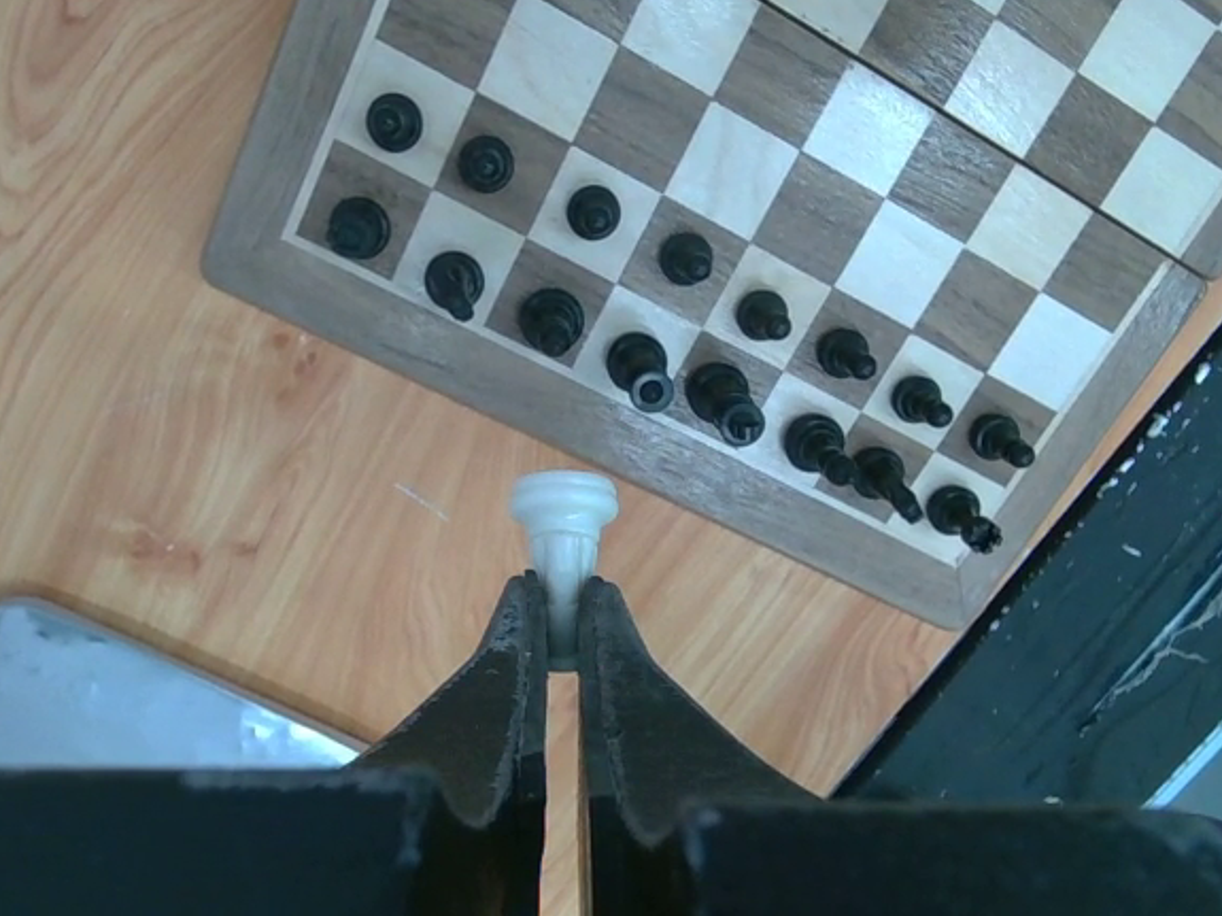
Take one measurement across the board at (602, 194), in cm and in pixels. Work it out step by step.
Physical size: about 28.6 cm
Edge pixels: (283, 43), (1104, 431)
Size in pixels = sqrt((1104 - 283)^2 + (431 - 43)^2) = 908 px
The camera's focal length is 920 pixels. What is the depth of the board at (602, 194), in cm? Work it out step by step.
Distance from the camera = focal length * physical size / size in pixels = 920 * 28.6 / 908 = 29.0 cm
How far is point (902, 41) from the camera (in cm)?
26.3
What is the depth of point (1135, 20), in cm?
26.6
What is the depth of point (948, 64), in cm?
26.6
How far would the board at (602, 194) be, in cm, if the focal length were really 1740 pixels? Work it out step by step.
Distance from the camera = focal length * physical size / size in pixels = 1740 * 28.6 / 908 = 54.8 cm
